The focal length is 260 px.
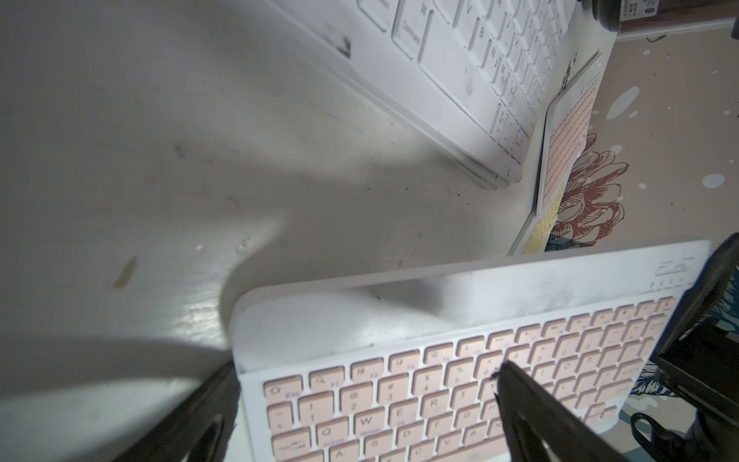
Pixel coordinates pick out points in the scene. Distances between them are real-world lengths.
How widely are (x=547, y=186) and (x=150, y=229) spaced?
422 mm

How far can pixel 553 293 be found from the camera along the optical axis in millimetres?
121

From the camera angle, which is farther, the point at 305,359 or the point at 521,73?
the point at 521,73

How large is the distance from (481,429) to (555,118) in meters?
0.32

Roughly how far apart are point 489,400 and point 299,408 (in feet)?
0.33

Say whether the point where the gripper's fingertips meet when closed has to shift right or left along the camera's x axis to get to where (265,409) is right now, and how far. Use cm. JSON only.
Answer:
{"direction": "left", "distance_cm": 3.8}

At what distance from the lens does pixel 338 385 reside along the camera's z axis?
0.10 metres

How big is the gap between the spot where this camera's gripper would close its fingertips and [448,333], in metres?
0.04

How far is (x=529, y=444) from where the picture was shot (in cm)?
8.1

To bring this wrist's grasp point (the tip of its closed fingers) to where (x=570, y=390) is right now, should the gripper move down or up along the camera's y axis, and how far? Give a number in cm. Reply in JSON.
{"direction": "down", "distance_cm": 4.1}

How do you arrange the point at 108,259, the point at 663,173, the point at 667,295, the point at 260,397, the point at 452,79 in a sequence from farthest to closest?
the point at 663,173 → the point at 667,295 → the point at 452,79 → the point at 260,397 → the point at 108,259

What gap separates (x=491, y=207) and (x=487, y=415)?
0.16 metres

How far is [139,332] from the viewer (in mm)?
69

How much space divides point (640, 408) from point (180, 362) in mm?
773

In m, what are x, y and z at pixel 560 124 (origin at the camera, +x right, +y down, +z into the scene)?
(0.251, -0.123, 0.336)

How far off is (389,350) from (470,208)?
0.14 m

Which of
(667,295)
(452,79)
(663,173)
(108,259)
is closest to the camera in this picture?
(108,259)

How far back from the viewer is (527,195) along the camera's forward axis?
33.1 centimetres

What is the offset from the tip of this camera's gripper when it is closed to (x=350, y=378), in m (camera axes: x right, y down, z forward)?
(-0.007, 0.007, 0.009)

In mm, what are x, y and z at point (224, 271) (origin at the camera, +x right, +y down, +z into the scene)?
(-45, 13, 81)

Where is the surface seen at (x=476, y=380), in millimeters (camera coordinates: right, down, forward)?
(54, 72, 129)

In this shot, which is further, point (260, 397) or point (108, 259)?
point (260, 397)

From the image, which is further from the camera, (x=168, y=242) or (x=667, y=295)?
(x=667, y=295)

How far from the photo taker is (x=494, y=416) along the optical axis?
14.5 cm

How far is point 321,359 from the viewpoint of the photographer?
0.318 ft

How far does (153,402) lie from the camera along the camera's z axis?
76 millimetres

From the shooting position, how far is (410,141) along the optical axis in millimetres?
131
